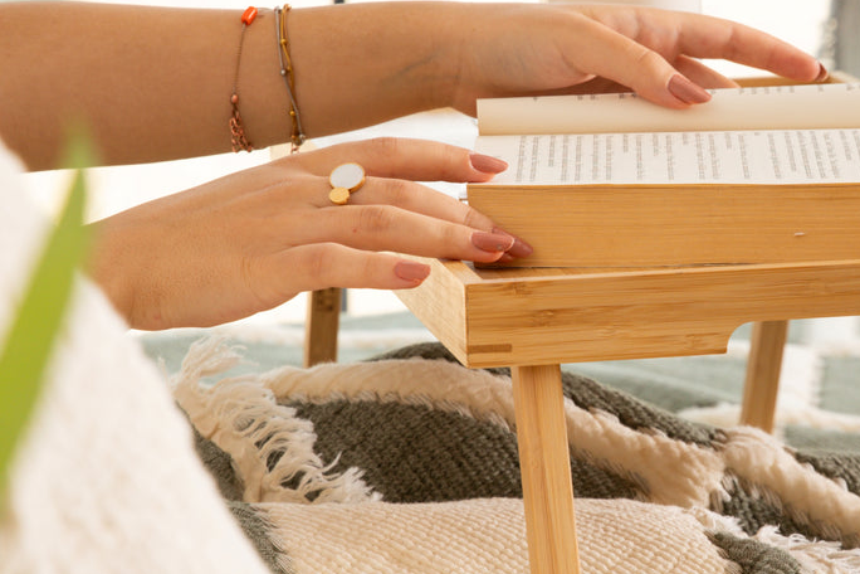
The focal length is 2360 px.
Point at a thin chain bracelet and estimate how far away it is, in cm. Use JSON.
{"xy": [288, 76], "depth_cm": 106.7}
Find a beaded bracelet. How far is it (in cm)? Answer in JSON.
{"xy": [235, 90], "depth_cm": 107.3}
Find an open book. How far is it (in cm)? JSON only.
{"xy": [746, 175], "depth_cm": 86.7}
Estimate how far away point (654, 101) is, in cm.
96.6
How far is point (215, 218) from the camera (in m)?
0.894
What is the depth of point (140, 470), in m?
0.522
